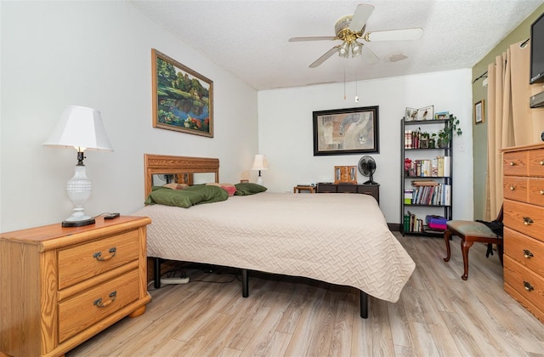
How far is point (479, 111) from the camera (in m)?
3.497
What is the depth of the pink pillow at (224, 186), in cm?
311.1
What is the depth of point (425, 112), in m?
3.898
